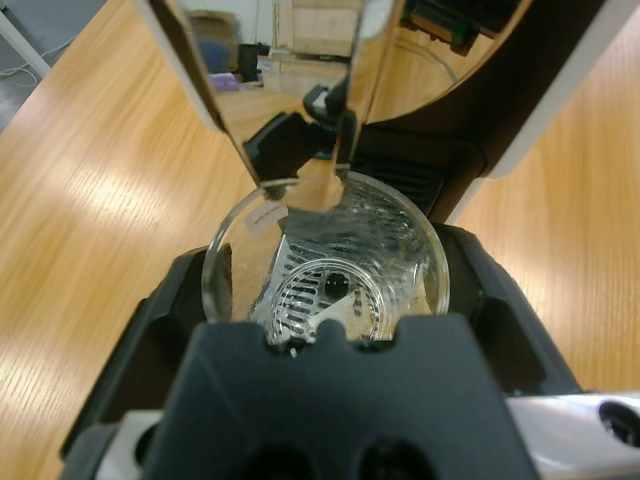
Would you say the spot at pixel x=409, y=446 is behind the spot at pixel x=150, y=40, depth-wise, from the camera's view? Answer in JSON.
=> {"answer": false}
What is the depth value of the spot at pixel x=527, y=205? Use centimetres. Answer in JSON.
=> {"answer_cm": 20.9}
Am I right that the spot at pixel x=84, y=228 is closer to the camera than the spot at pixel x=440, y=176, or not? Answer in JSON.
=> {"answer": false}
I want to know how far the spot at pixel x=556, y=131 is from the spot at pixel x=409, y=446. Use centimetres. Answer in JSON.
=> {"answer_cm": 28.0}
If I drew a straight line from the spot at pixel x=84, y=228 to the spot at pixel x=113, y=312, how long would it be? Use centimetres. Answer in JSON.
=> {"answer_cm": 7.9}
Estimate the distance from the camera to the spot at pixel x=113, y=312. Use centimetres. Answer in JSON.
=> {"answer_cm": 20.6}
Report the point-to-point distance between the spot at pixel x=440, y=176 and the spot at pixel x=150, y=40. Use centimetres. Answer in JSON.
=> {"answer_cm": 36.6}
